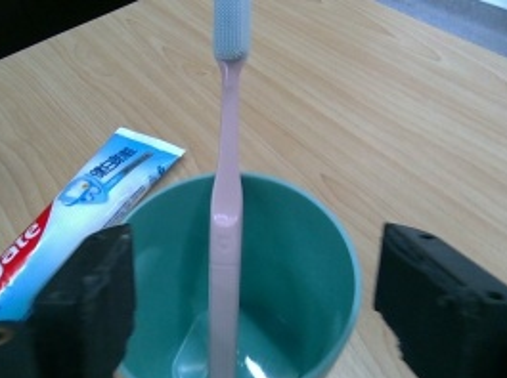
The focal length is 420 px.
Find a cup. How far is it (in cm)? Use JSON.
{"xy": [299, 291], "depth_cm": 18.9}
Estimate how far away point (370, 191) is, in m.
0.277
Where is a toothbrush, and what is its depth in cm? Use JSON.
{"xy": [228, 214], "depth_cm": 15.2}
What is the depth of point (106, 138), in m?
0.332
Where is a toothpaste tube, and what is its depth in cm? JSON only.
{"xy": [132, 159], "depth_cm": 29.4}
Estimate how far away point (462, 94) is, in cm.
32.6
